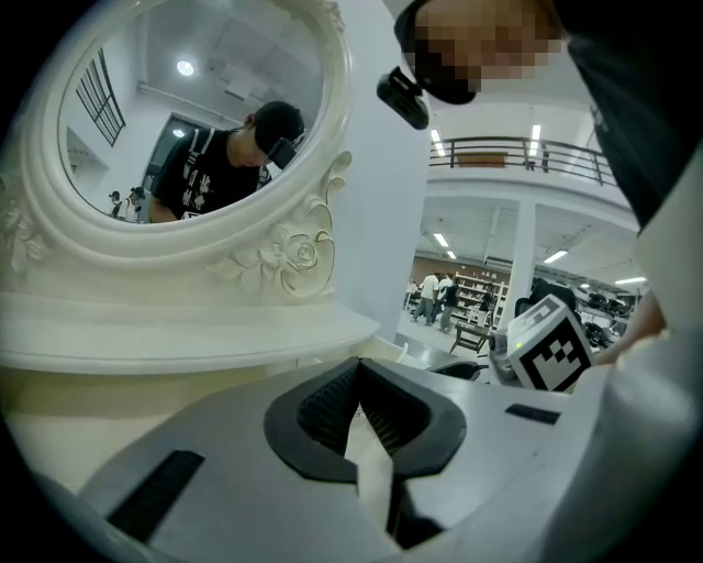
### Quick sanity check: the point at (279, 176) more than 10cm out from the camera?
yes

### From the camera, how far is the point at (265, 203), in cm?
Maybe 20cm.

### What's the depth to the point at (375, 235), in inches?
18in, roughly.

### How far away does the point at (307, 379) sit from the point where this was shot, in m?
Approximately 0.08m.

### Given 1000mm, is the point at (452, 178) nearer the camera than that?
no

